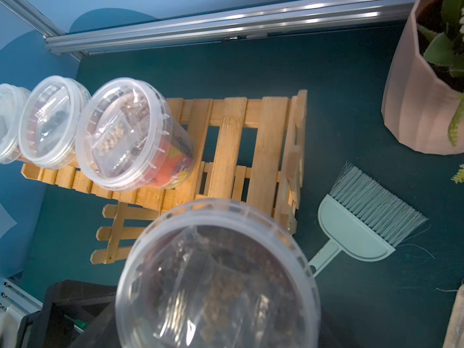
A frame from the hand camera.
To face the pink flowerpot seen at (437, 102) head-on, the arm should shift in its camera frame up.
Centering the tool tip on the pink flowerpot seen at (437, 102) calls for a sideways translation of 24.1 centimetres right.
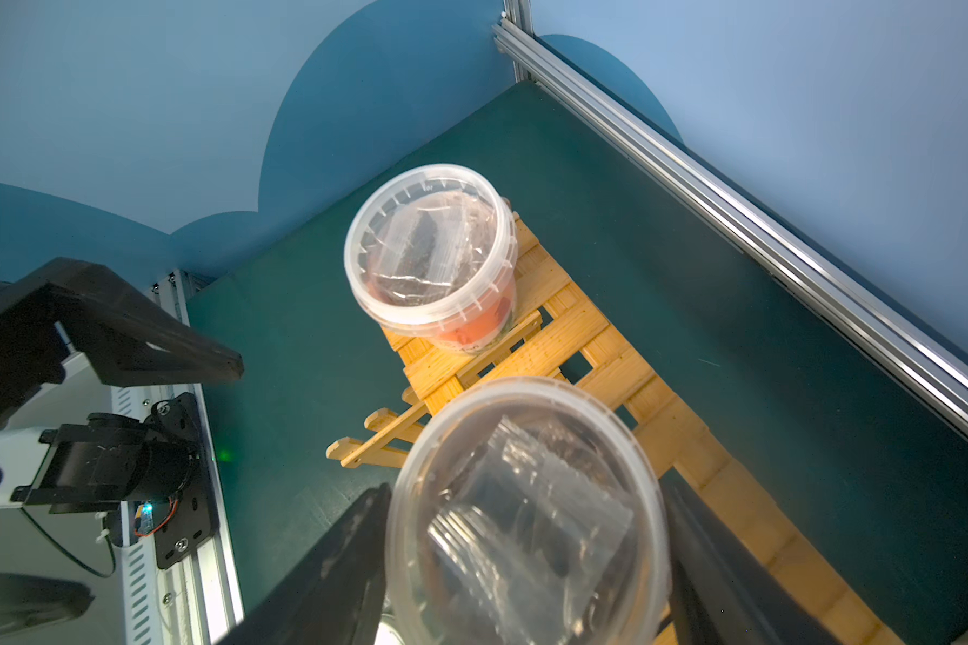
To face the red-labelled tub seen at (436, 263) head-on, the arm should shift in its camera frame up.
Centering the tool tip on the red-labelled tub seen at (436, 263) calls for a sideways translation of 3.1 centimetres left.
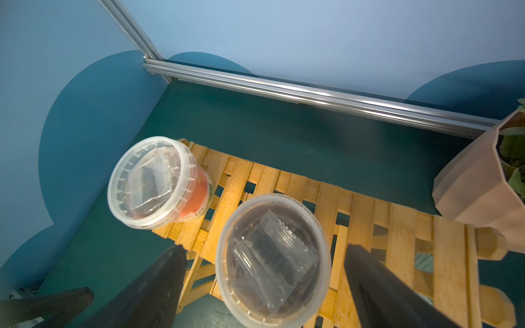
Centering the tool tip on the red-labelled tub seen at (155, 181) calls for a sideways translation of 8.6 centimetres left.
